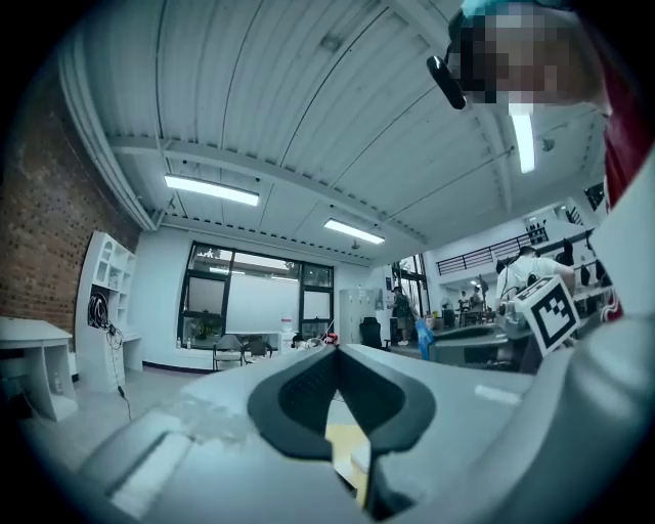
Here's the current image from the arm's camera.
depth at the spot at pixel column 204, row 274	2.67 meters.
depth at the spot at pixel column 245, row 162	1.39 meters.
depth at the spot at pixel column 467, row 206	2.07 meters.
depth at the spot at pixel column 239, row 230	2.95 meters.
